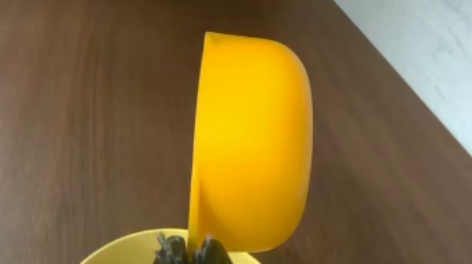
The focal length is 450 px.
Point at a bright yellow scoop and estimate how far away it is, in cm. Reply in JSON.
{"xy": [251, 162], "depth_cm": 10.7}
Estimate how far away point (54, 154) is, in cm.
40.2
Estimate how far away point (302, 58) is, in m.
0.613
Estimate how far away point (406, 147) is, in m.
0.482
